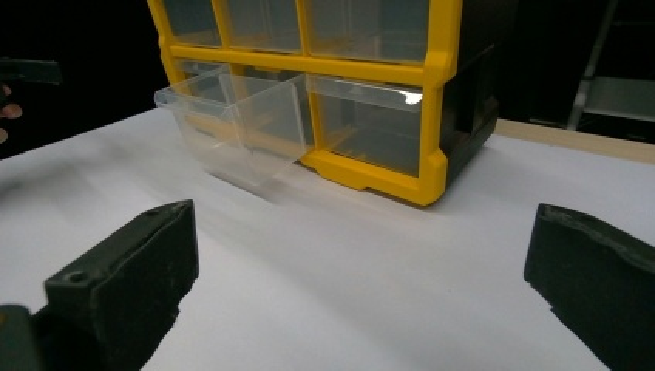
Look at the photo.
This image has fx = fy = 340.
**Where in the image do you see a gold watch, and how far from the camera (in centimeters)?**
The camera can't see the gold watch from here.

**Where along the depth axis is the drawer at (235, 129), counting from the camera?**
About 28.2 cm.

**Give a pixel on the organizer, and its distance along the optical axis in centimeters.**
(363, 99), 27.4 cm

